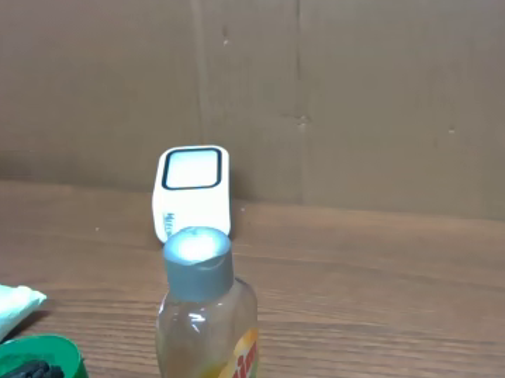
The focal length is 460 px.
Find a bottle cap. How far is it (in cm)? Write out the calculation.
Location: (197, 255)
Opposite edges: (195, 228), (201, 301)
Apparent span = √((201 − 195)² + (301 − 228)²) = 73 px
Real span ≈ 3.4 cm
Distance = focal length × real span ÷ apparent span = 460 × 3.4 ÷ 73 = 21.4 cm
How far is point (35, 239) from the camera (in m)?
0.575
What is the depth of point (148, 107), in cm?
66.9
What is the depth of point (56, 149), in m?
0.753
